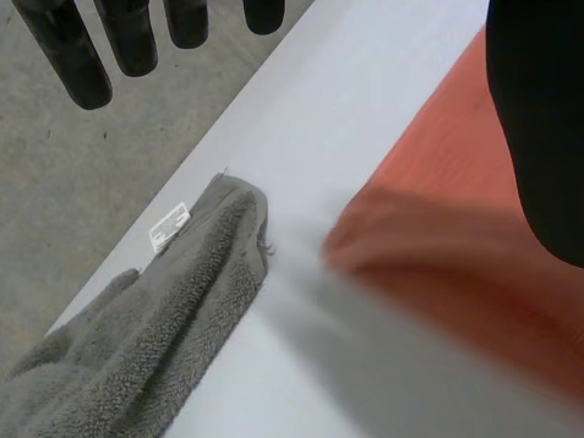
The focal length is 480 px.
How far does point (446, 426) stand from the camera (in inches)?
6.20

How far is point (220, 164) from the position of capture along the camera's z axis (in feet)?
1.66

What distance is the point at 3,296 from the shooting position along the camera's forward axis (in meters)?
0.59

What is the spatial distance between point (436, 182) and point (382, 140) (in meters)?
0.07

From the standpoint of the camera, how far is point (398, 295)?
0.21 metres

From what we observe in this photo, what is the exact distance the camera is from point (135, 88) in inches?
23.90

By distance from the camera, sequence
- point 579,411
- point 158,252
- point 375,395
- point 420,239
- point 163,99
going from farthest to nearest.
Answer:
1. point 163,99
2. point 158,252
3. point 420,239
4. point 375,395
5. point 579,411

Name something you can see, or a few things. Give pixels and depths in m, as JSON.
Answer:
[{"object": "orange towel", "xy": [498, 295], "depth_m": 0.172}, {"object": "grey towel", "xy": [120, 379], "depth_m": 0.252}]

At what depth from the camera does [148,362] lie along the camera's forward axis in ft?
0.86

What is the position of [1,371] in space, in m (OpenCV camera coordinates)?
(-0.376, 0.198, 0.611)

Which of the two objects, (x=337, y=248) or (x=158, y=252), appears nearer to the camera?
(x=337, y=248)

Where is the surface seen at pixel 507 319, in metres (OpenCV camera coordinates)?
(0.073, 0.034, 0.164)

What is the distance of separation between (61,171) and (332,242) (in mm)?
455

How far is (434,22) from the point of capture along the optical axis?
0.34 meters

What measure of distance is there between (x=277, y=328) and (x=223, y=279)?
57mm

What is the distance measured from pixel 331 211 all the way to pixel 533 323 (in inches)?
5.76

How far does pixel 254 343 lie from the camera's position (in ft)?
0.86

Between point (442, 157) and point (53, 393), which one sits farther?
point (53, 393)
